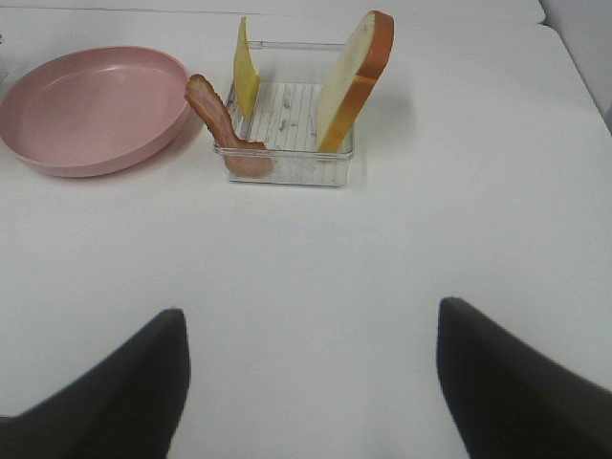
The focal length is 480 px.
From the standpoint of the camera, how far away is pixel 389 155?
1.666 feet

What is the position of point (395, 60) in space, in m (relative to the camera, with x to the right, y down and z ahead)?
(0.115, -0.195, 0.619)

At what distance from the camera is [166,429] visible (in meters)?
0.103

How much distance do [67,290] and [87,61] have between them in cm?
31.4

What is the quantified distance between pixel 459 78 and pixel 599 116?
159 millimetres

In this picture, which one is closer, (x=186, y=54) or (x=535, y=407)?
(x=535, y=407)

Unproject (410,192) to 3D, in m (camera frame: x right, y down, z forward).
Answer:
(0.104, -0.019, 0.474)

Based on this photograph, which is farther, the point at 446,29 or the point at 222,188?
the point at 446,29

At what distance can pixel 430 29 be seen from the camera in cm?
66.6

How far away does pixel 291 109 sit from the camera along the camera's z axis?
55.9 centimetres

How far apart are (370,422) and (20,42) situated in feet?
2.141

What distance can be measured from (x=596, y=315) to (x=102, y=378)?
1.339ft

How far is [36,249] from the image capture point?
43.5cm

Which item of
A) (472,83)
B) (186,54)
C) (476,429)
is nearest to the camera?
(476,429)

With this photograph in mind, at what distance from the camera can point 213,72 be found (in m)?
0.607

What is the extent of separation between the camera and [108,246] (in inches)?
17.16

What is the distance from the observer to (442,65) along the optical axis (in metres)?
0.611

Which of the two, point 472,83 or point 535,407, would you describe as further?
point 472,83

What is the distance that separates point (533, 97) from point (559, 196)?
15.7cm

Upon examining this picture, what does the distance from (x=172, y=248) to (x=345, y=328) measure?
0.564 ft

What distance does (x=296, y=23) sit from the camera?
678 millimetres

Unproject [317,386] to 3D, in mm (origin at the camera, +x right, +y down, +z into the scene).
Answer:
(9, 128, 352)

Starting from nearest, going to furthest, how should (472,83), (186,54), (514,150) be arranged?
(514,150), (472,83), (186,54)
